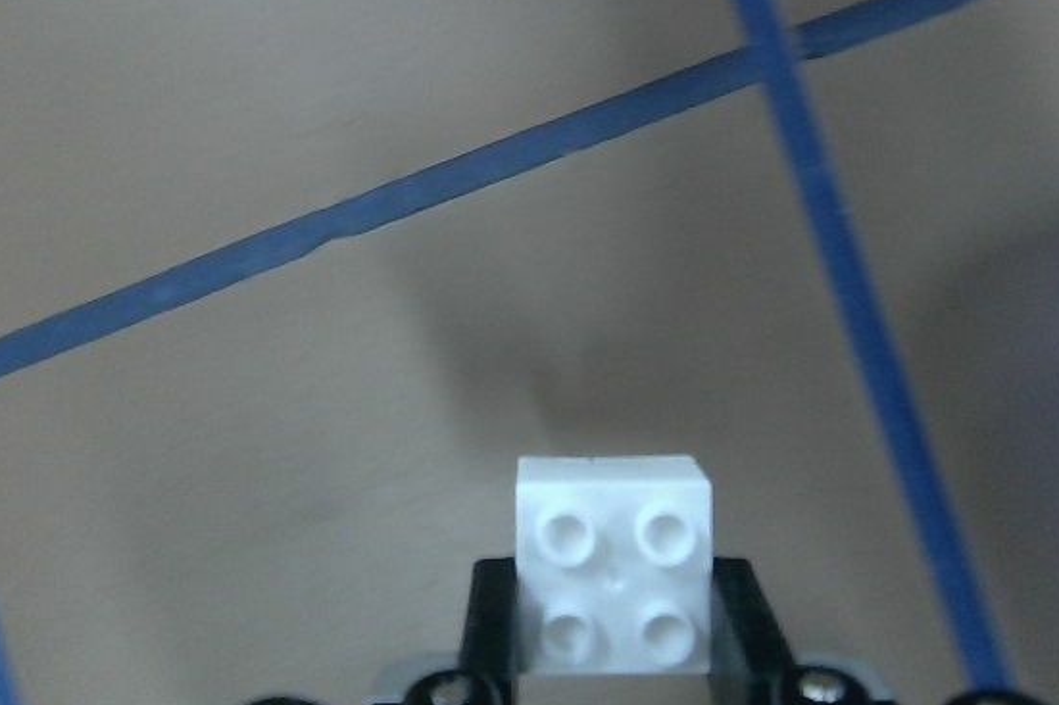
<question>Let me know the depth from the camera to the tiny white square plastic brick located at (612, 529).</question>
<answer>150mm</answer>
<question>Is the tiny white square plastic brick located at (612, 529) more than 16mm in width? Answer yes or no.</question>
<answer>yes</answer>
